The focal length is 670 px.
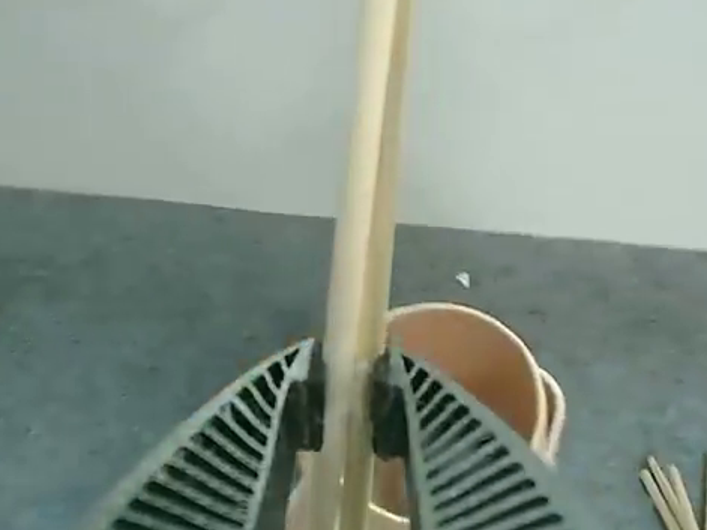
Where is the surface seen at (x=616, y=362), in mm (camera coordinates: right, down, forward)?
(163, 61, 414)

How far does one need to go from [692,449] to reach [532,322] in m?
0.121

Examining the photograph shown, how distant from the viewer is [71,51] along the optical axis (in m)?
0.507

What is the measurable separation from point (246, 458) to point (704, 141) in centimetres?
38.5

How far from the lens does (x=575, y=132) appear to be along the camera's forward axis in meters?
0.418

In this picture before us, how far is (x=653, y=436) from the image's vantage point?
14.98 inches

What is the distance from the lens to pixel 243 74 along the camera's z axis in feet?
1.545

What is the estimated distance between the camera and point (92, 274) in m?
0.581

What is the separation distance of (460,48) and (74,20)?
10.82 inches

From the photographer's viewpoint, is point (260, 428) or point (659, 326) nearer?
point (260, 428)

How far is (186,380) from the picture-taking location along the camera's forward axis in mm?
483

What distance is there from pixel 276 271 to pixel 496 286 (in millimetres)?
171

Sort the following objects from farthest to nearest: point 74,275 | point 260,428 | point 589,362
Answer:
point 74,275, point 589,362, point 260,428

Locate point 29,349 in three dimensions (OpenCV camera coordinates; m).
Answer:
(-0.247, 0.064, 0.540)

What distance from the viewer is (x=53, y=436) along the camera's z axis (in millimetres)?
480

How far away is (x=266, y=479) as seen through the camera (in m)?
0.097

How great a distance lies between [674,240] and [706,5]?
0.172 metres

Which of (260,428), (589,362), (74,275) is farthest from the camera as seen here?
(74,275)

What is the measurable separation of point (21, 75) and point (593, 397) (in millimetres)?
483

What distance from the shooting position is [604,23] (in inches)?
14.15

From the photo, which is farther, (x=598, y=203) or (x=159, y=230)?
(x=159, y=230)

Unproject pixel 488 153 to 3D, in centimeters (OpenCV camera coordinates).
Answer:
(9.2, -7.6, 45.3)
